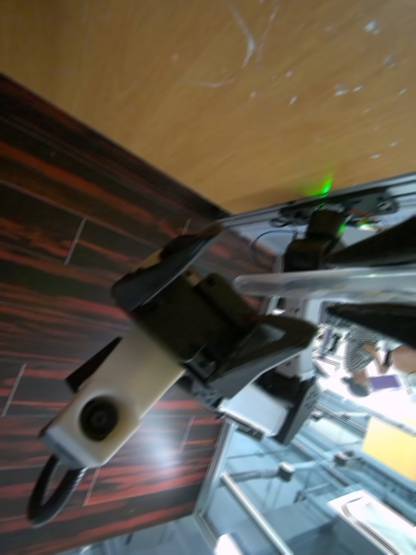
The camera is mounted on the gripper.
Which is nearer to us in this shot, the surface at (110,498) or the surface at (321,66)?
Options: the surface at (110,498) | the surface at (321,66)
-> the surface at (321,66)
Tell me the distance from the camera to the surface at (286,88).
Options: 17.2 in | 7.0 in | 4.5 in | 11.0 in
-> 11.0 in
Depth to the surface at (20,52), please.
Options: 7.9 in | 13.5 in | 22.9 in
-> 13.5 in
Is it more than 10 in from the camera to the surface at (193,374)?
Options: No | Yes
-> No
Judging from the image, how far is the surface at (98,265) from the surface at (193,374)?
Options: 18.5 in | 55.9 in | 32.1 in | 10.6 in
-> 18.5 in
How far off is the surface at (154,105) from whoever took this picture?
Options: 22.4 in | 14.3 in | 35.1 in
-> 14.3 in
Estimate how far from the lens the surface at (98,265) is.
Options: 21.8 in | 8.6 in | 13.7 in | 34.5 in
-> 21.8 in
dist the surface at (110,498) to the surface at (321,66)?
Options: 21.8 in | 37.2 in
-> 37.2 in
